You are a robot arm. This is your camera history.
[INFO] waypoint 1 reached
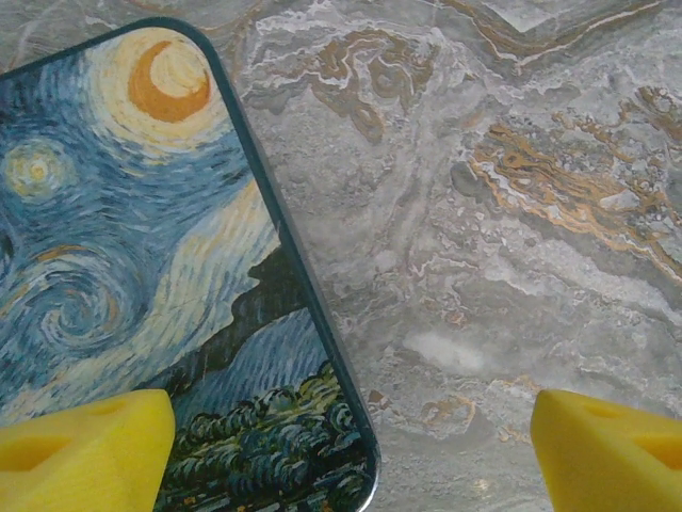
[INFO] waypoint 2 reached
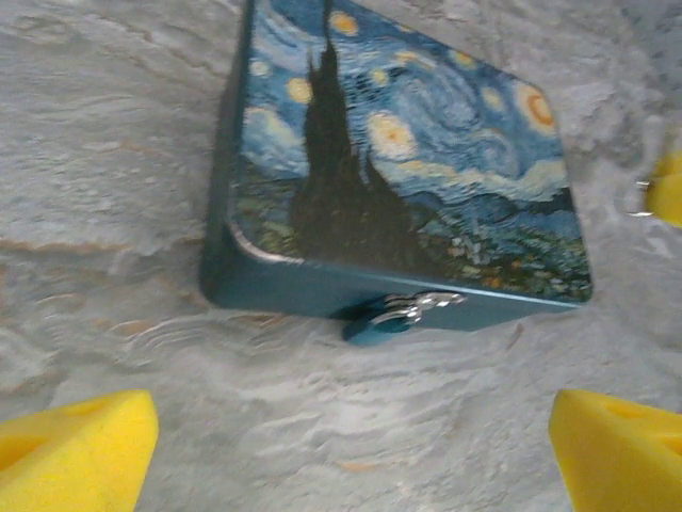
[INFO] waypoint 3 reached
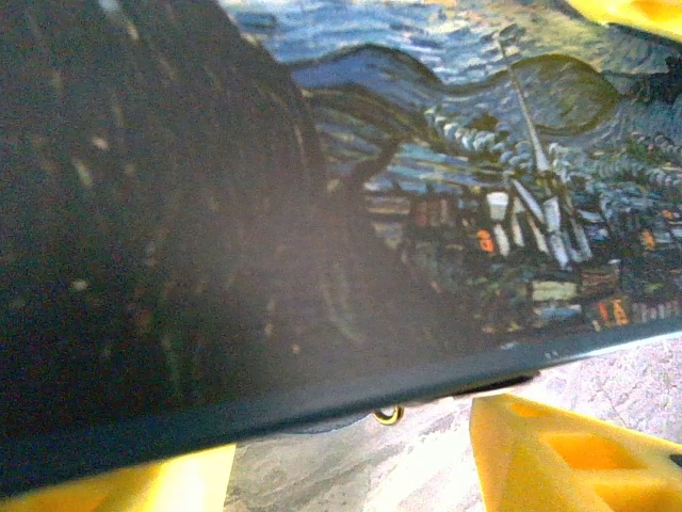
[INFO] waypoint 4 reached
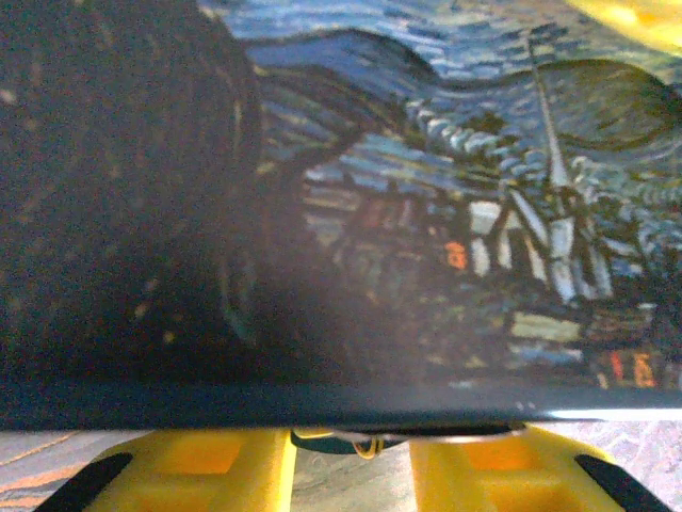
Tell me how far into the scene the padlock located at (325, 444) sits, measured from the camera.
10 centimeters.

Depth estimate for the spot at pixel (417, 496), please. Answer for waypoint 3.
12 centimeters.

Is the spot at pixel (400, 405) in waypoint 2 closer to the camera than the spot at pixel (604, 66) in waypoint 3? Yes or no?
No.

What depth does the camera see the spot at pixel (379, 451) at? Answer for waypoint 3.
12 centimeters.

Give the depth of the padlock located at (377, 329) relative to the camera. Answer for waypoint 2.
19 centimeters.

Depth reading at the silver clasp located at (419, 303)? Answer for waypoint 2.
17 centimeters.

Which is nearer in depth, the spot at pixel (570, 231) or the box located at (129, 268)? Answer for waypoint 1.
The box located at (129, 268).

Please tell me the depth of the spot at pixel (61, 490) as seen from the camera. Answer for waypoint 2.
7 centimeters.

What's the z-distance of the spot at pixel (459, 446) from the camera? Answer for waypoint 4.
7 centimeters.

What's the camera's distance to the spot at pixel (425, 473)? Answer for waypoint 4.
7 centimeters.

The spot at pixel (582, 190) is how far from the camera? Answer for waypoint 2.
37 centimeters.

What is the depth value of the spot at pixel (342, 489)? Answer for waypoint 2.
19 centimeters.

